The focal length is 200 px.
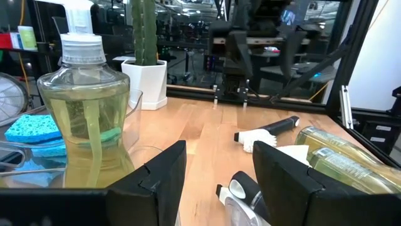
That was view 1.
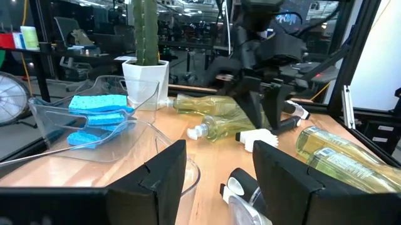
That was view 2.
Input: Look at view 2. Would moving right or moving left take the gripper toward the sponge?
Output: left
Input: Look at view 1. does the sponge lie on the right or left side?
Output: left
